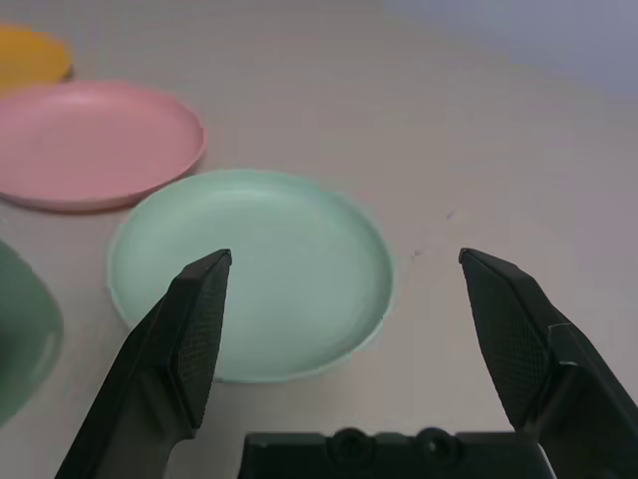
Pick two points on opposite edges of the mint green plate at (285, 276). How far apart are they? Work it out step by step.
Real span ≈ 17.9 cm
Edge pixels: (109, 276), (392, 276)
Apparent span = 392 - 109 = 283 px
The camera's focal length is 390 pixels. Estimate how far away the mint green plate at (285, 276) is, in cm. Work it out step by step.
Distance = focal length * real span / apparent span = 390 * 17.9 / 283 = 24.7 cm
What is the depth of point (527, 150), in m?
0.419
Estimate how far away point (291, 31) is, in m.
0.594
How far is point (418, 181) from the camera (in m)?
0.361
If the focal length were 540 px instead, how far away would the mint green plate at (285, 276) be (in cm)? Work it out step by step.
Distance = focal length * real span / apparent span = 540 * 17.9 / 283 = 34.2 cm
